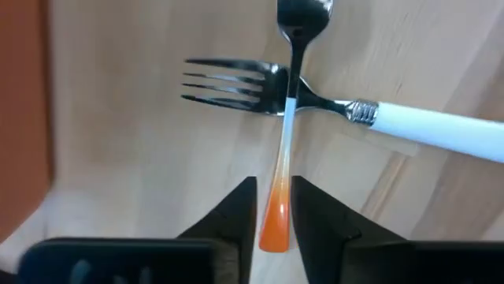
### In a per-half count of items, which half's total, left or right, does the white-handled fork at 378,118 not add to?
left

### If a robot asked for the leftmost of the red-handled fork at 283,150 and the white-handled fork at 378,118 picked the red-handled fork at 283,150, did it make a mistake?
no

